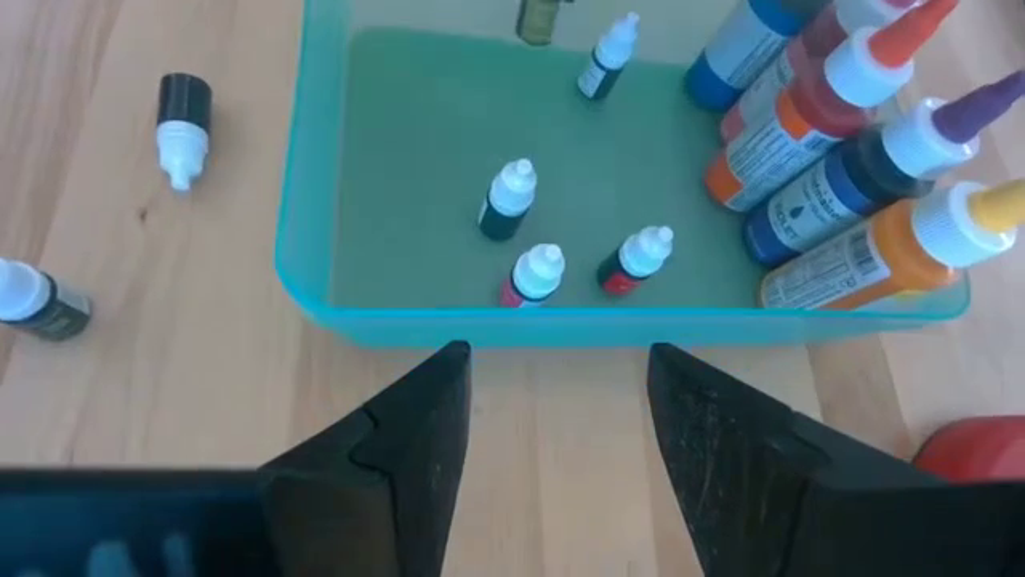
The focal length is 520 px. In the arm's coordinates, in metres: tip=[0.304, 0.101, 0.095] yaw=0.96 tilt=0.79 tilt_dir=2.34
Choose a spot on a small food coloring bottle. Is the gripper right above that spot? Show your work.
Small food coloring bottle: pixel (643, 254)
Going straight down, the gripper lands at: (484, 441)
Offset right in the image ≈ 0.056 m
Offset up in the image ≈ 0.070 m
Image right, in the arm's axes = (cos(yaw), sin(yaw)) = (cos(0.96), sin(0.96)) = (0.574, 0.819)
Image up, in the arm's axes = (-sin(yaw), cos(yaw)) = (-0.819, 0.574)
Move = offset right * image right + offset up * image up = 0.056 * (0.574, 0.819) + 0.070 * (-0.819, 0.574) = (-0.025, 0.086) m
Target = tip + move = (0.304, 0.101) + (-0.025, 0.086) = (0.279, 0.187) m
Distance to move = sqrt((-0.025)^2 + 0.086^2) = 0.090 m
Lined up (within 0.02 m)? 0.090 >= 0.02, so no
